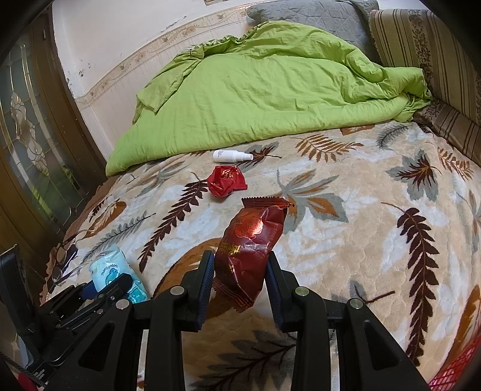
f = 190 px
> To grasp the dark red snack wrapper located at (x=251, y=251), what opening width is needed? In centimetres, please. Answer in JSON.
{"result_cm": 3.2}
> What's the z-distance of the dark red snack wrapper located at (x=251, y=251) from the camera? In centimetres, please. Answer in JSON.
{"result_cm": 10.7}
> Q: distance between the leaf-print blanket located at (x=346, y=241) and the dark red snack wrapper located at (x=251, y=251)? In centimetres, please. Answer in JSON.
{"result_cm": 14.4}
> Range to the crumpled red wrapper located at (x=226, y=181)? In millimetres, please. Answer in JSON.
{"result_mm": 321}
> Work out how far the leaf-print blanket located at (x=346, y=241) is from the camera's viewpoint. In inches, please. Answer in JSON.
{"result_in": 7.4}
